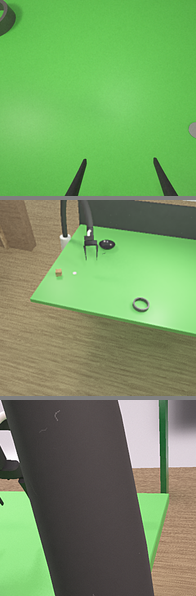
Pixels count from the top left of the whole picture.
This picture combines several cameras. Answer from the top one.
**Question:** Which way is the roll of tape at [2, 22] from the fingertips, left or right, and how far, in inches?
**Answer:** The left/right gap between the gripper fingers and the roll of tape at [2, 22] measures 9.9 in to the left.

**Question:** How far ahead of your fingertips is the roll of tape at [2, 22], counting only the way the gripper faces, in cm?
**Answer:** The approach depth from the fingertips to the roll of tape at [2, 22] is about 22.4 cm.

